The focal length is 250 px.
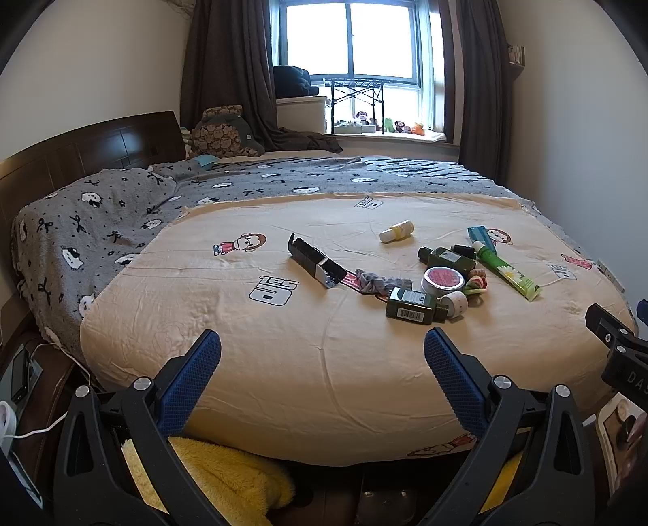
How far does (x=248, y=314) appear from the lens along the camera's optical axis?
0.33 m

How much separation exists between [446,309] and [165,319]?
1.334ft

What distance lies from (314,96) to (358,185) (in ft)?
4.04

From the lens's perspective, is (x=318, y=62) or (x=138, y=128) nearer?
(x=138, y=128)

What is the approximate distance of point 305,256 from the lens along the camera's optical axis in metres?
0.41

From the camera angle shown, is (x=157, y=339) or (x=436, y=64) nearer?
(x=157, y=339)

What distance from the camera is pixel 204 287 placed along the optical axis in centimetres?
39.1

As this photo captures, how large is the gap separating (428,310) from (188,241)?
54.1 centimetres

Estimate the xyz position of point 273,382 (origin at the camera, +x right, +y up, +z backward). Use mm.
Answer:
(-57, -136, -253)

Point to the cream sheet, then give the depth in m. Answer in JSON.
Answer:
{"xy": [284, 363], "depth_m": 0.268}

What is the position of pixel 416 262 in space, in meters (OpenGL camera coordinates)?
(0.166, -0.003, -0.428)

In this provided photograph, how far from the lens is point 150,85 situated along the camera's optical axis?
1.05 meters

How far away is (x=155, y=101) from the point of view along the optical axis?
1.16 m

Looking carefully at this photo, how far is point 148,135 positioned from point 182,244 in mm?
1237

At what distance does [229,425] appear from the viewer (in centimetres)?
24.8

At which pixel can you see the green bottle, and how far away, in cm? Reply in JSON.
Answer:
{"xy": [412, 305], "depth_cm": 29.8}

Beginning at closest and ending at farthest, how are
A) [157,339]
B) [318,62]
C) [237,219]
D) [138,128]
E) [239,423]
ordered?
[239,423] → [157,339] → [237,219] → [138,128] → [318,62]

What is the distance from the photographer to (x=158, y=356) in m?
0.27

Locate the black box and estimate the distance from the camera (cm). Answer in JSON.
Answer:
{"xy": [316, 262], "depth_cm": 39.0}

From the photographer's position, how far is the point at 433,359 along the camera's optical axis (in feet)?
0.33
